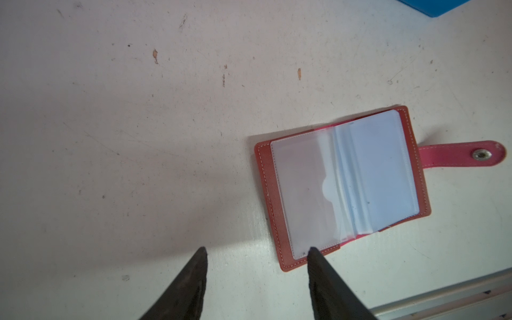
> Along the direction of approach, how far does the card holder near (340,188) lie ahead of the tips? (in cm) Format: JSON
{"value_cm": 7.1}
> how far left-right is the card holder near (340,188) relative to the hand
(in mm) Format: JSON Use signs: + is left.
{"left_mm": -77}
